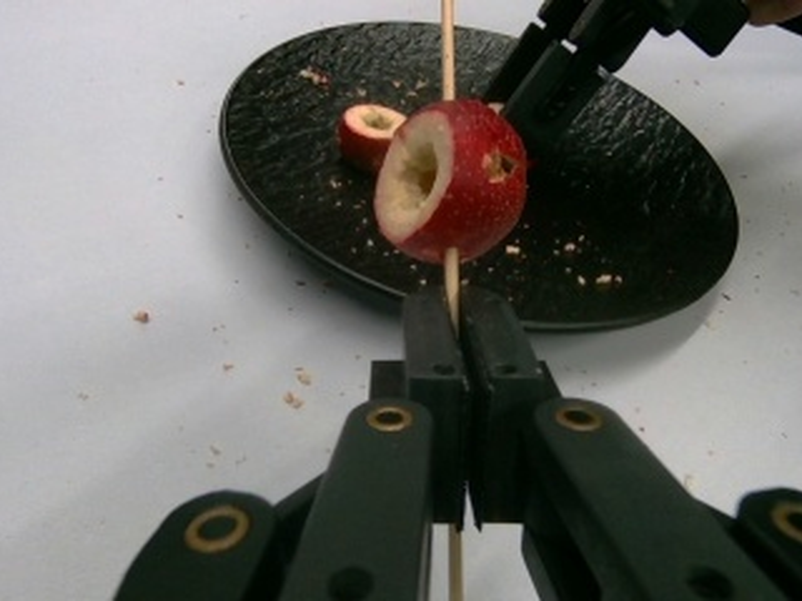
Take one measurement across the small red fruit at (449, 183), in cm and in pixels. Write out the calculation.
Actual size ≈ 2.3 cm
Edges: (449, 101), (449, 246)
Apparent size = 246 - 101 = 145 px
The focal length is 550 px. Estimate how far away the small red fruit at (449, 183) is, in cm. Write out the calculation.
Depth = focal length · actual size / apparent size = 550 · 2.3 / 145 = 8.7 cm
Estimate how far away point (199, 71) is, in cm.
26.8
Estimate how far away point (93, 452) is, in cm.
13.7
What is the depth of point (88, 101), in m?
0.237
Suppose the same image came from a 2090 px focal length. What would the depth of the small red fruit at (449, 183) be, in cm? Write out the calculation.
Depth = focal length · actual size / apparent size = 2090 · 2.3 / 145 = 33.2 cm
